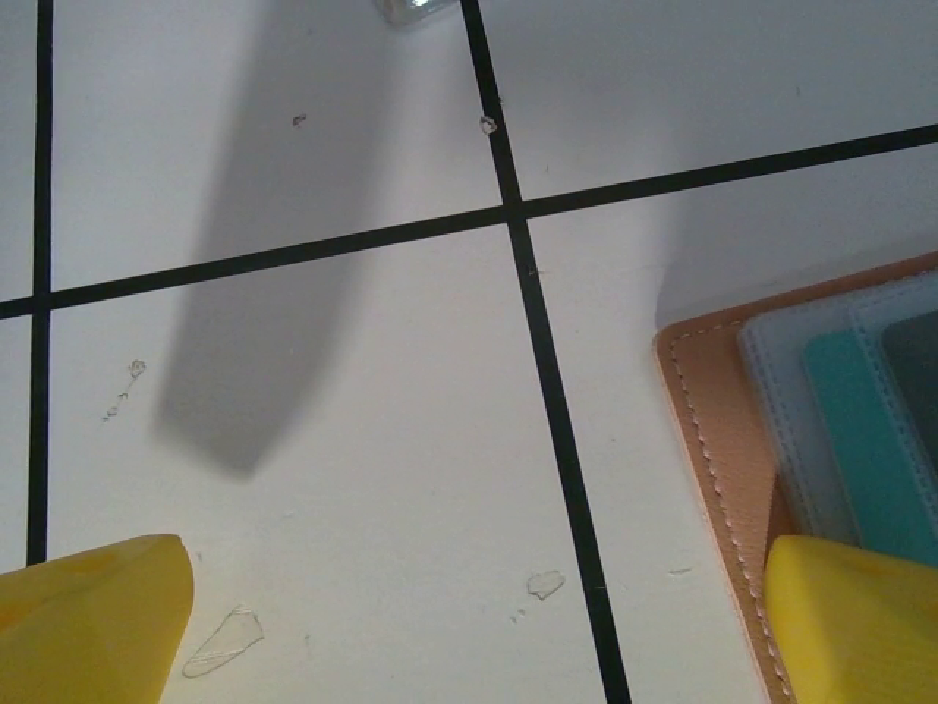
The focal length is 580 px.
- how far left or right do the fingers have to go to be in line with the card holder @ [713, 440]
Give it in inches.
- Right by 1.6in
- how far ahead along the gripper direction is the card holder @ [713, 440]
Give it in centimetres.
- 1.5cm
